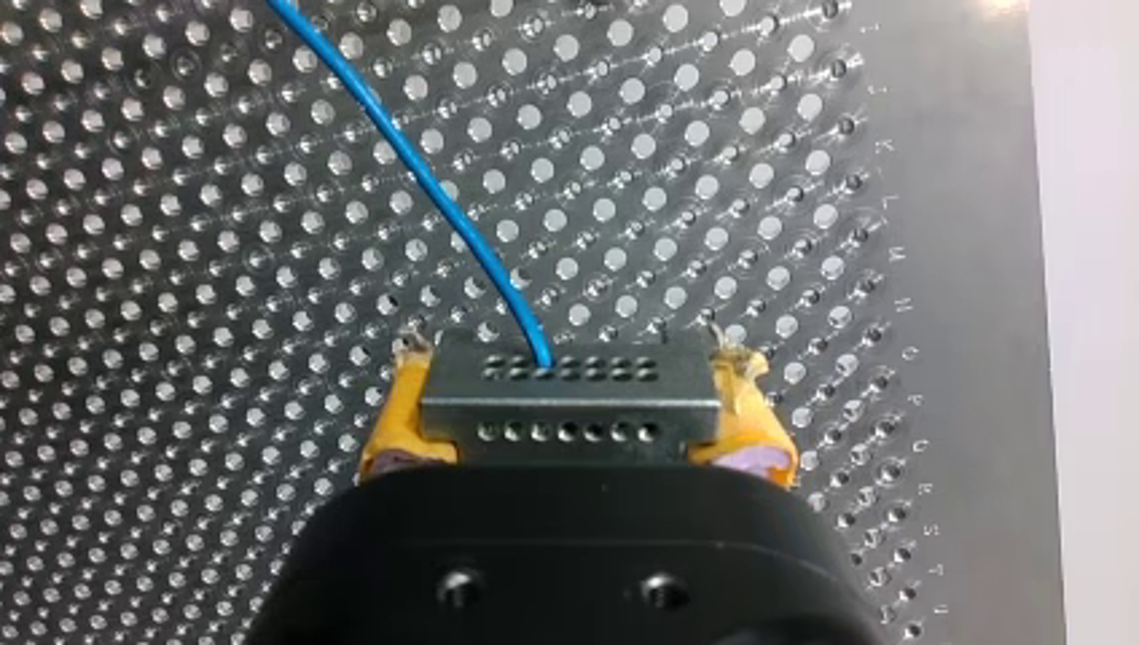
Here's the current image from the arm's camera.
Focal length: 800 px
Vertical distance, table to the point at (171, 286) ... 0.0 centimetres
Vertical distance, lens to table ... 30.9 centimetres
